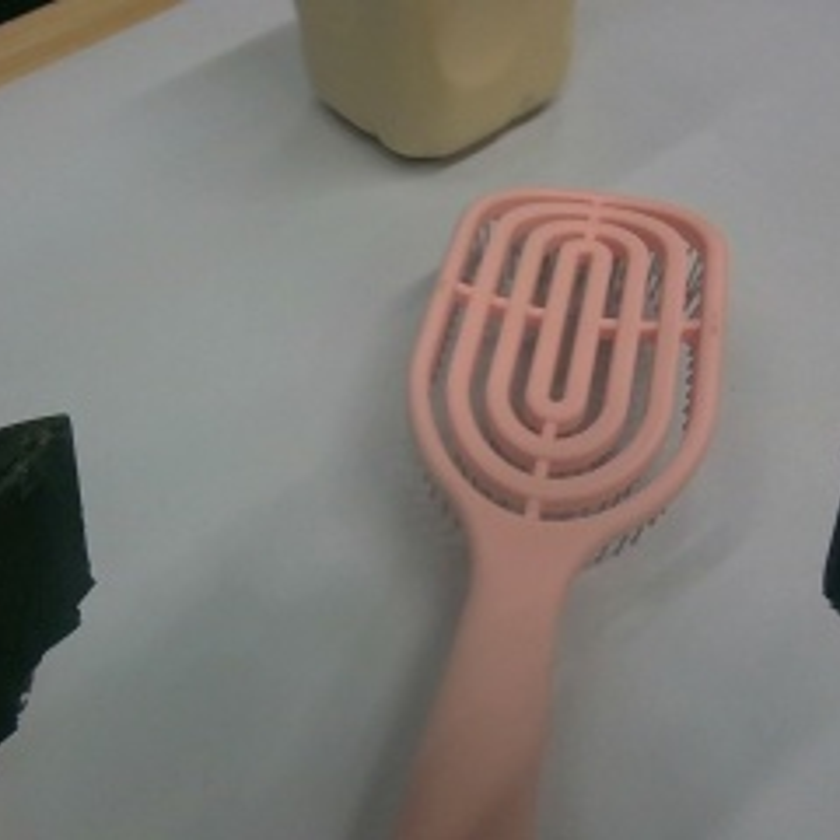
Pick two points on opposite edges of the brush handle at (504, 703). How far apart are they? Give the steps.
Physical span: about 2.1 cm
Edges: (438, 694), (546, 709)
Apparent span = sqrt((546 - 438)^2 + (709 - 694)^2) = 109 px
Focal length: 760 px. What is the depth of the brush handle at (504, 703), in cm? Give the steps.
Distance = focal length * physical span / apparent span = 760 * 2.1 / 109 = 14.6 cm
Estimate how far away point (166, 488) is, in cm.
21.5
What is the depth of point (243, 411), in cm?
22.7
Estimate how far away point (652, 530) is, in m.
0.195
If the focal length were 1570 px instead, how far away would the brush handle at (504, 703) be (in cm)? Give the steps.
Distance = focal length * physical span / apparent span = 1570 * 2.1 / 109 = 30.2 cm
